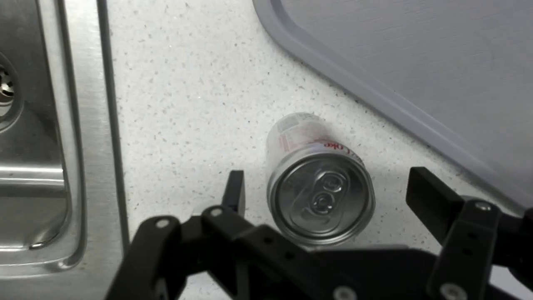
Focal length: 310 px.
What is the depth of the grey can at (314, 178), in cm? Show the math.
Real size ≈ 5.3 cm
Edges: (267, 180), (369, 177)
Size in pixels = √((369 − 267)² + (180 − 177)²) = 102 px
Depth = focal length × real size / size in pixels = 310 × 5.3 / 102 = 16.1 cm
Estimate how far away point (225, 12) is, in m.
0.227
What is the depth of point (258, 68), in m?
0.238
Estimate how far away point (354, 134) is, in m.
0.255
